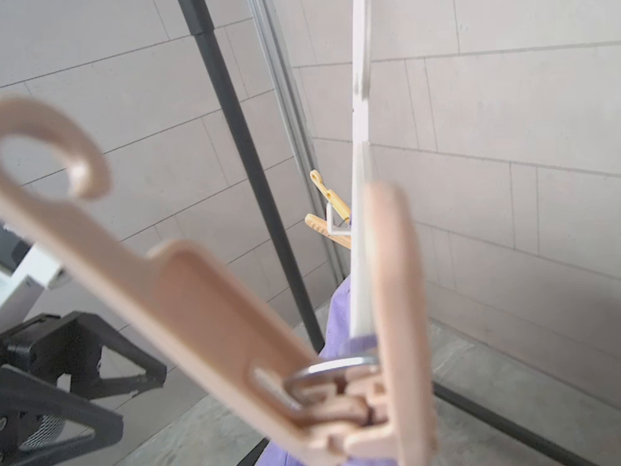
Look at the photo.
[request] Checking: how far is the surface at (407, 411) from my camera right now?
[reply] 6.4cm
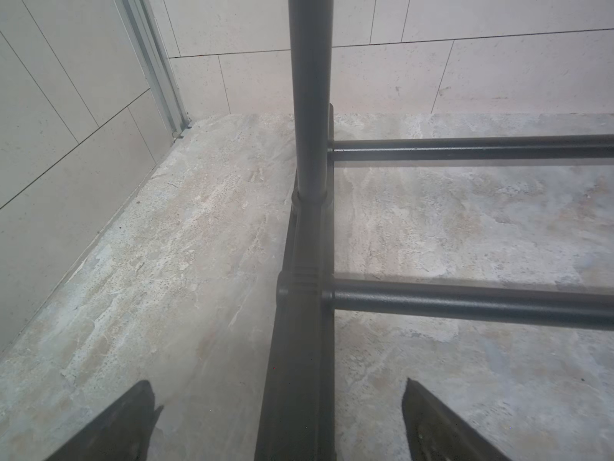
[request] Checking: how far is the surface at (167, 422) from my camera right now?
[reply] 13.5cm
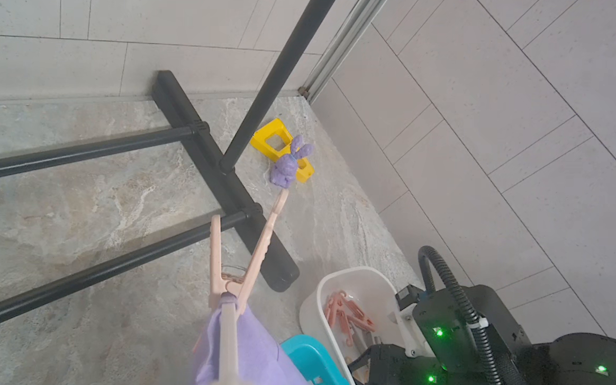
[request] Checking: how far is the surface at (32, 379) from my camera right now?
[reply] 27.2cm
